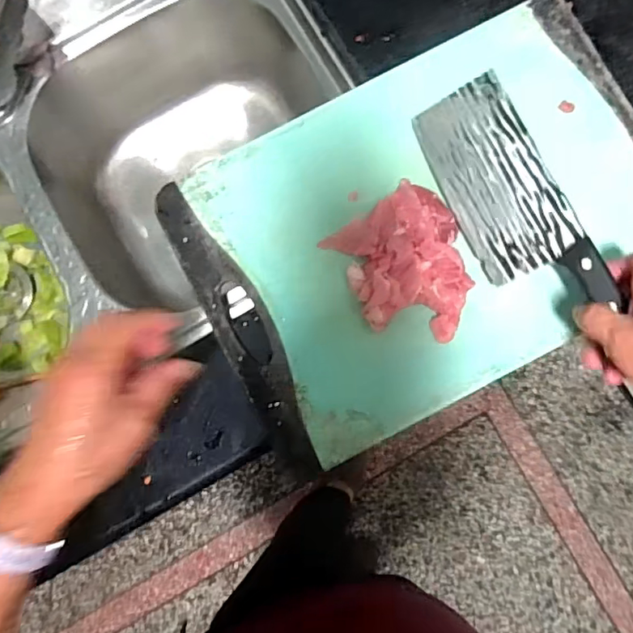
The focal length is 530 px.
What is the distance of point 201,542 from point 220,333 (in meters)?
0.910

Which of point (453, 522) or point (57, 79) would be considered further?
point (453, 522)

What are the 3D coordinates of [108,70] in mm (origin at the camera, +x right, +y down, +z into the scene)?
(-241, -285, 614)

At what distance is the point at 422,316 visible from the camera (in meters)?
0.476

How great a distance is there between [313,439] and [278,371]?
6.8cm

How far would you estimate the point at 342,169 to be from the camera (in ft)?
1.617

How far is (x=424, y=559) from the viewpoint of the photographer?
3.918ft

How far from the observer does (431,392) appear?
0.467 m

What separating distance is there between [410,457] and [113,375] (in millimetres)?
1015

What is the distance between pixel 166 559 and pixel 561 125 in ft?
3.837

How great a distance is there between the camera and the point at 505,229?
0.457 meters

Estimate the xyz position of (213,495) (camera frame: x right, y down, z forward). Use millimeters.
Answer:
(-238, 414, 1222)

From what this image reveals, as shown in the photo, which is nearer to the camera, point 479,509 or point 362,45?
point 362,45

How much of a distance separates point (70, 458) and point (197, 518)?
38.81 inches

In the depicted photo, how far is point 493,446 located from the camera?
1.230 metres

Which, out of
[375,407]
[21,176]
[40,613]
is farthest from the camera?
[40,613]

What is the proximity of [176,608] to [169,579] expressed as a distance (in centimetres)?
6.1

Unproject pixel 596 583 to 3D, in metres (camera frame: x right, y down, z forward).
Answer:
(0.626, 0.596, 1.183)

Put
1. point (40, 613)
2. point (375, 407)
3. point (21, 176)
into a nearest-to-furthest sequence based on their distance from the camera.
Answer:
point (375, 407), point (21, 176), point (40, 613)

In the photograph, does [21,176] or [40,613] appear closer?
[21,176]

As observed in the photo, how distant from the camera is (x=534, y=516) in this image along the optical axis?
3.947 feet

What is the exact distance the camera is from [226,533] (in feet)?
3.964

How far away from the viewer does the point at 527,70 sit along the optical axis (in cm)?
49.6
